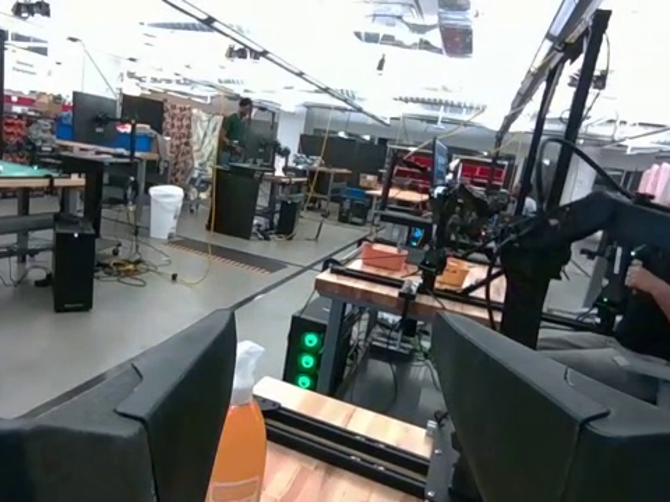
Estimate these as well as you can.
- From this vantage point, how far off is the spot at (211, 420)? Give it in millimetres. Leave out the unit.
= 83
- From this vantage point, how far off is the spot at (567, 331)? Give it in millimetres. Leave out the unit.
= 1692
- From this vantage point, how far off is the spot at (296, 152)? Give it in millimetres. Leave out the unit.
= 6093
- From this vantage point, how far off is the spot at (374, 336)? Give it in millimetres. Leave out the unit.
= 2774
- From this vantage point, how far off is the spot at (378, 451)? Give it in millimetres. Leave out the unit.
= 719
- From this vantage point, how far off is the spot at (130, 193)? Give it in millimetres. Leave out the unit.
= 5132
